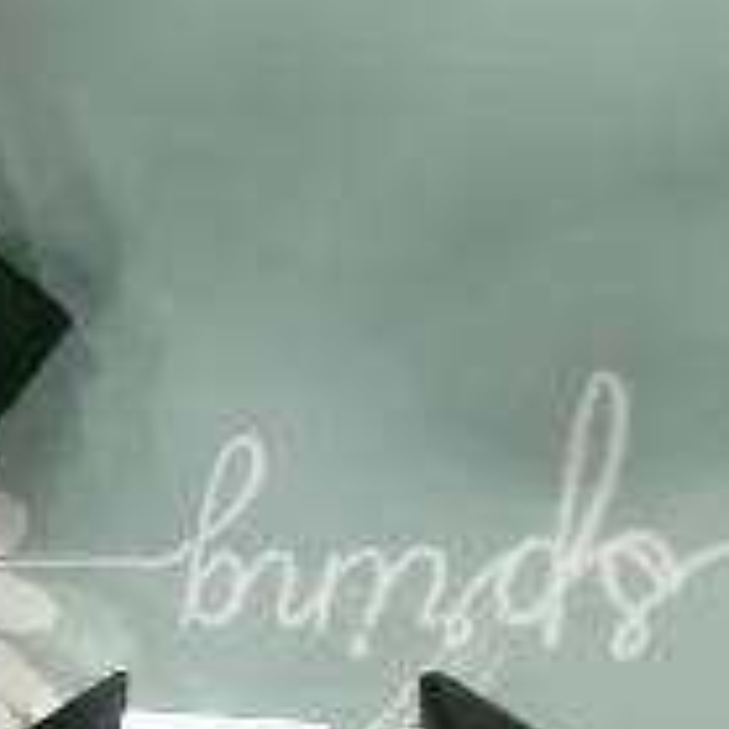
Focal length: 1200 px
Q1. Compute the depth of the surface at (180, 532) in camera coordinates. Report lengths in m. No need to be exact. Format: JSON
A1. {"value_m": 0.23}

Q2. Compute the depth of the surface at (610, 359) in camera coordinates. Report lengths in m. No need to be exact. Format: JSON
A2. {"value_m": 0.18}

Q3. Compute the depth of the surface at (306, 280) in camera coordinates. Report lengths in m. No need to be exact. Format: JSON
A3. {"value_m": 0.20}

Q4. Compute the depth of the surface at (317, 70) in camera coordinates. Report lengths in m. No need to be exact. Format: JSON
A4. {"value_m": 0.19}

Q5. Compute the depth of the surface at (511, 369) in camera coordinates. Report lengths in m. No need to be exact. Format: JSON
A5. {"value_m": 0.19}

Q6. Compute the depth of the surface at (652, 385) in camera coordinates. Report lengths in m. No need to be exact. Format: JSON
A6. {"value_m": 0.18}

